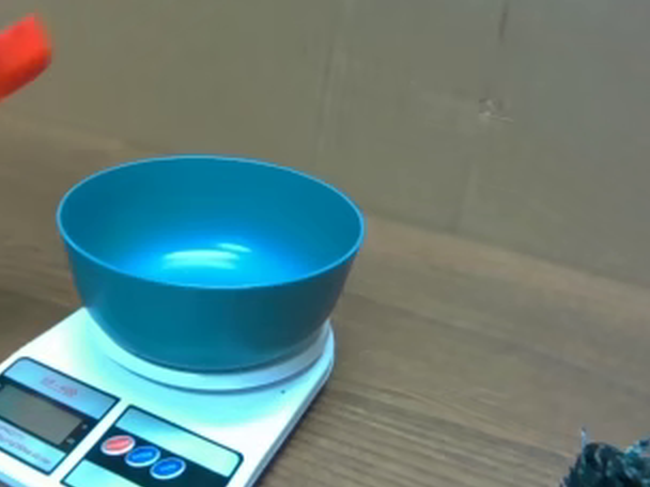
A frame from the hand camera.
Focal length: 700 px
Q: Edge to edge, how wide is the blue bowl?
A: roughly 0.136 meters
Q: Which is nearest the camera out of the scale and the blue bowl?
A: the scale
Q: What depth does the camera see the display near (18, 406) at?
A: roughly 0.351 meters
